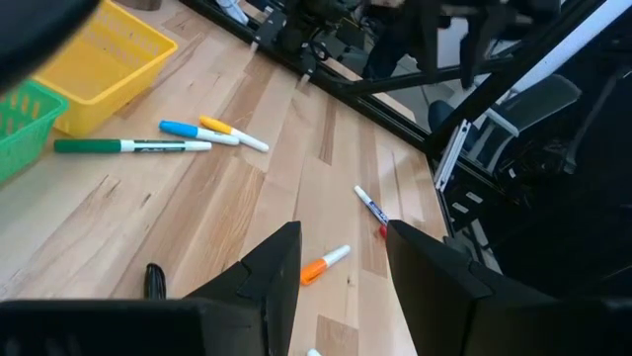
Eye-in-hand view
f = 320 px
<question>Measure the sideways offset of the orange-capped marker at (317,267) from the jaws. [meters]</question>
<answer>Left by 0.012 m.</answer>
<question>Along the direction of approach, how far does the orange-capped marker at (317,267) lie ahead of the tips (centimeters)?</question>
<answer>17.6 cm.</answer>
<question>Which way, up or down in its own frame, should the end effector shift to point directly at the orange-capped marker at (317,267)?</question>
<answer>Down.</answer>
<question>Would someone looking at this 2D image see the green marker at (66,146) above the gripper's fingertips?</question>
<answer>Yes.</answer>
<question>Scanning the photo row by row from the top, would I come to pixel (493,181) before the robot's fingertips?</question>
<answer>Yes.</answer>
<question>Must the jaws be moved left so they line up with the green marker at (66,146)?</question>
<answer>Yes.</answer>
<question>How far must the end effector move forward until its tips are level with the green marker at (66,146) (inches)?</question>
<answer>6.2 in.</answer>
